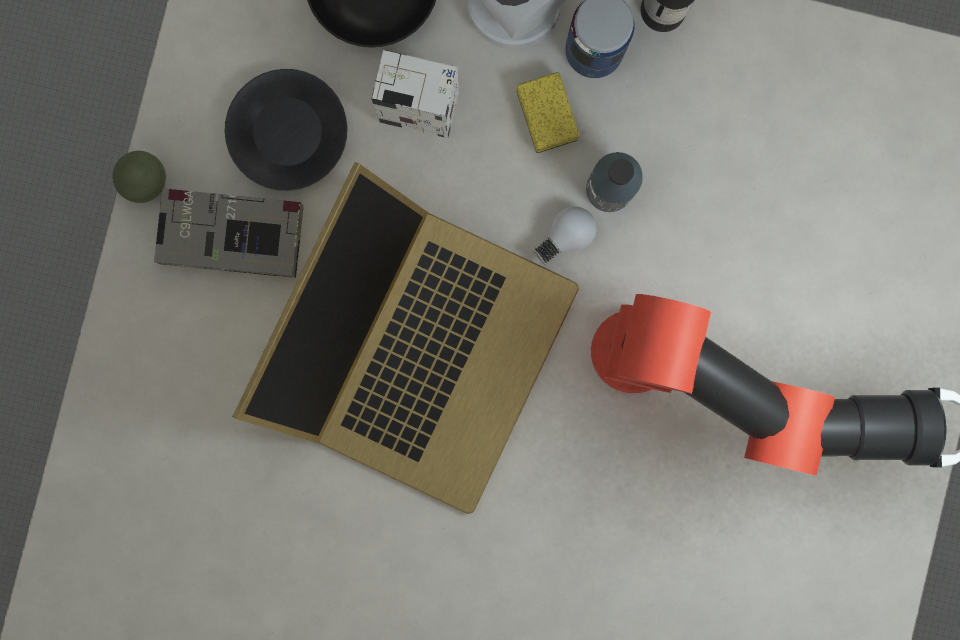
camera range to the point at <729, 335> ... 6.1 ft.
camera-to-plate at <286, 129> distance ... 6.2 ft.
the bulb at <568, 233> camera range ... 6.0 ft.
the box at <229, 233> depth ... 6.0 ft.
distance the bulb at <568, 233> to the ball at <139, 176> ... 1.8 ft.
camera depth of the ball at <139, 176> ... 5.9 ft.
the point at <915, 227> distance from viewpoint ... 6.2 ft.
